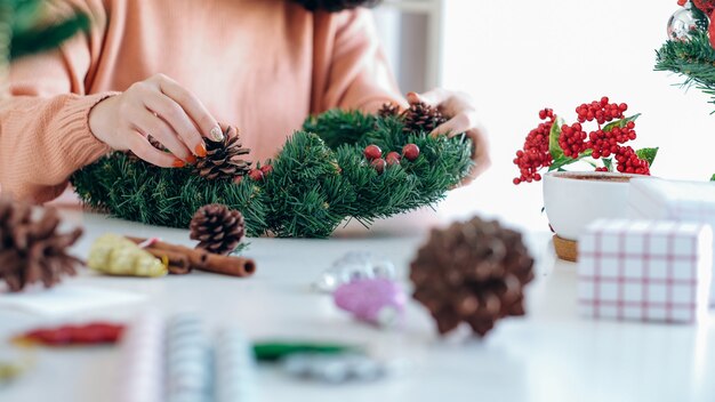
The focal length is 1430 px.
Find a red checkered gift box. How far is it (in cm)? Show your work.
Pixel: (645, 271)
Endpoints: (578, 271), (711, 270)
Size in the image = sqrt((711 - 578)**2 + (271 - 270)**2) = 133 px
True size ~ 9.0 cm
Depth = focal length * true size / size in the image = 1430 * 9.0 / 133 = 96.8 cm
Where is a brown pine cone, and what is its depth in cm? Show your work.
Pixel: (472, 275)
Endpoints: (412, 295), (530, 256)
Size in the image = sqrt((530 - 412)**2 + (295 - 256)**2) = 124 px
True size ~ 7.7 cm
Depth = focal length * true size / size in the image = 1430 * 7.7 / 124 = 88.8 cm
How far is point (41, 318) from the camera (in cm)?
91.9
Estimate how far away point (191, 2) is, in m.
1.719
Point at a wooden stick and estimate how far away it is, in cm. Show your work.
Pixel: (207, 259)
Endpoints: (127, 238), (255, 271)
Size in the image = sqrt((255 - 127)**2 + (271 - 238)**2) = 132 px
True size ~ 9.7 cm
Depth = focal length * true size / size in the image = 1430 * 9.7 / 132 = 105.1 cm
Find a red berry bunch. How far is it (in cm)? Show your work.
Pixel: (583, 142)
Endpoints: (516, 153), (635, 133)
Size in the image = sqrt((635 - 516)**2 + (153 - 133)**2) = 121 px
True size ~ 10.4 cm
Depth = focal length * true size / size in the image = 1430 * 10.4 / 121 = 122.9 cm
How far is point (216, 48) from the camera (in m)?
1.755
